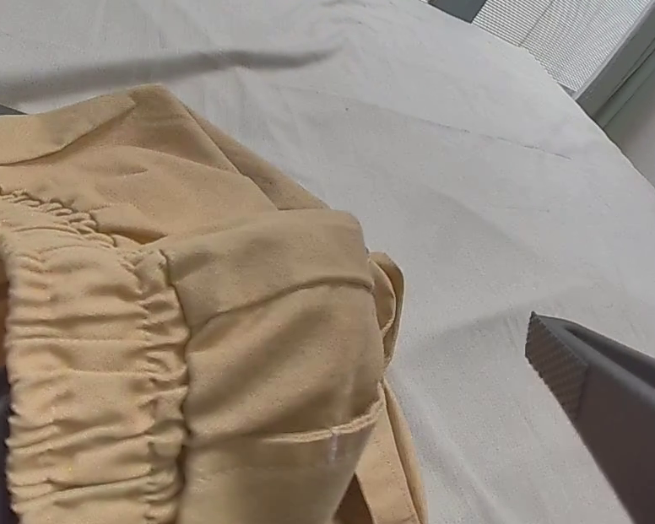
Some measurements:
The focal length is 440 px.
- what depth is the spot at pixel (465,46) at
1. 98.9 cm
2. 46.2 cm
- 1
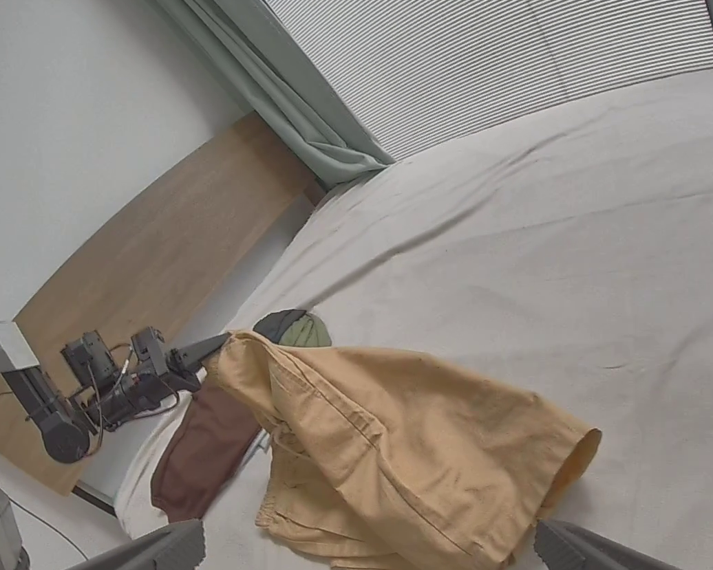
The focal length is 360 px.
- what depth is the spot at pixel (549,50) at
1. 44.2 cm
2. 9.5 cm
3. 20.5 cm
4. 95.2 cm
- 4
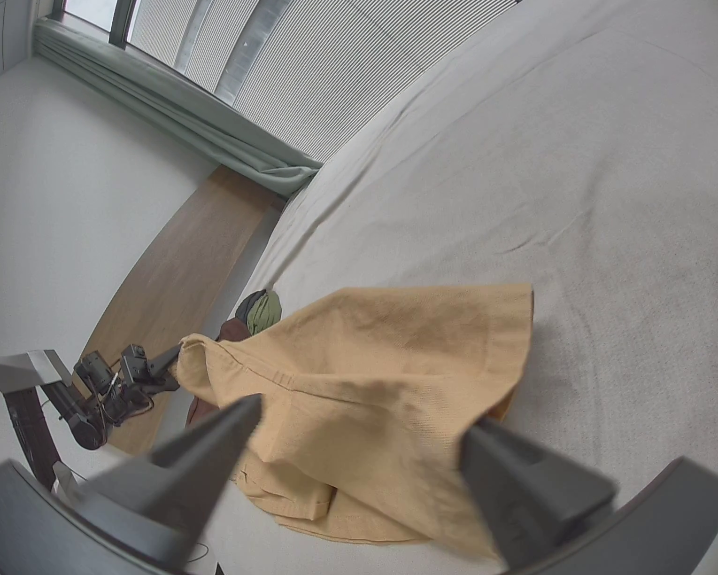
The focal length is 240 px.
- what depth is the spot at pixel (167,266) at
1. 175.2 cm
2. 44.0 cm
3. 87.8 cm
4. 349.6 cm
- 3
